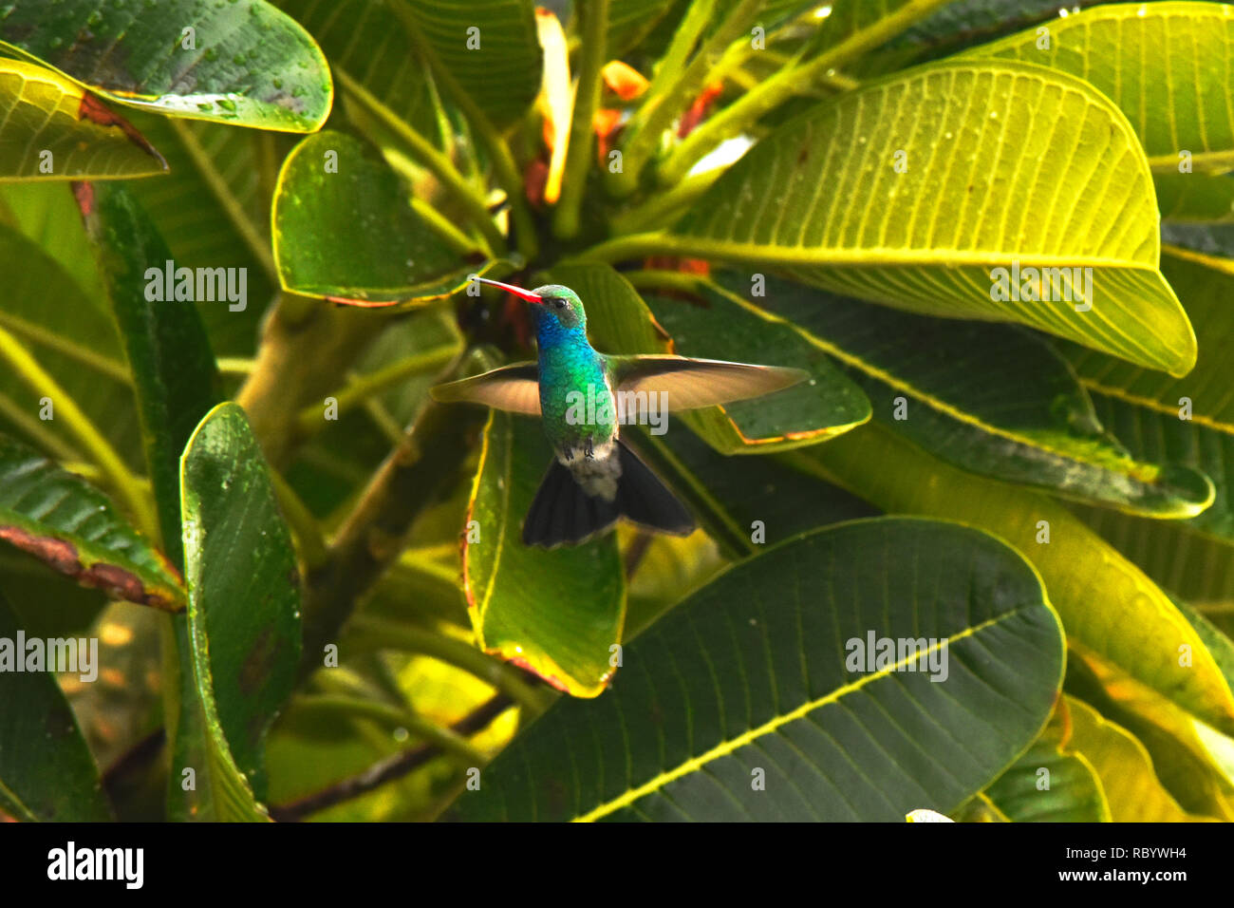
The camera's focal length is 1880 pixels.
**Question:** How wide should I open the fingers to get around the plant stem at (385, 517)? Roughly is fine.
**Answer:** 0.02 metres.

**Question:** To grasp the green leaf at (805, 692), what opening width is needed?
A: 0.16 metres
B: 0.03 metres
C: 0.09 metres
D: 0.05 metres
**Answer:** C

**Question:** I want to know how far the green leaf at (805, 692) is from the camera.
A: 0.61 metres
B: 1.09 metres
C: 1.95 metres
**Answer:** A

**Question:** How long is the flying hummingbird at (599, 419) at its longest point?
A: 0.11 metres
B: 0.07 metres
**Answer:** A

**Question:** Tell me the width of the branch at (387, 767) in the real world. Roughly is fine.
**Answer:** 0.01 metres.

